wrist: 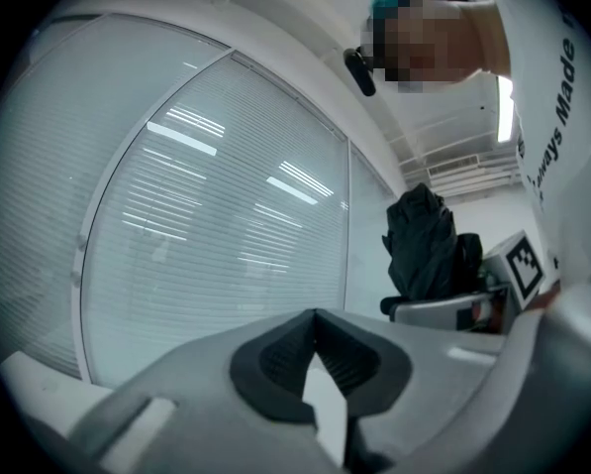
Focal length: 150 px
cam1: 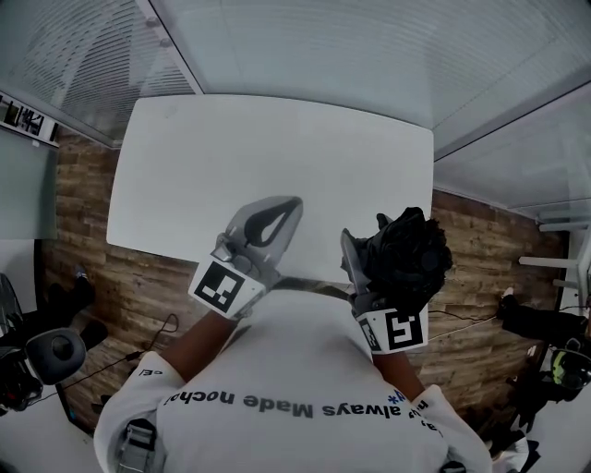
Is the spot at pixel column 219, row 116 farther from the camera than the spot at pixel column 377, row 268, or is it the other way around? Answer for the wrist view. the spot at pixel column 377, row 268
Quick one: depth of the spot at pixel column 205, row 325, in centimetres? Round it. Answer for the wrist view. 52 centimetres
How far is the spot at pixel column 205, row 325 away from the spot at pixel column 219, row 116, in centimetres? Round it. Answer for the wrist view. 102 centimetres
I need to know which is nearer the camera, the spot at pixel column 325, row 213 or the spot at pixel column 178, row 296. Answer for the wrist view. the spot at pixel column 178, row 296
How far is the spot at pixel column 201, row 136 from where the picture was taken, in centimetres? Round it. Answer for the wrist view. 58 centimetres
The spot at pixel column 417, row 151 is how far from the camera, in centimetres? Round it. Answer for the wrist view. 247 centimetres
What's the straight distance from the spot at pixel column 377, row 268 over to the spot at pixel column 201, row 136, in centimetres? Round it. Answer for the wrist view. 177 centimetres
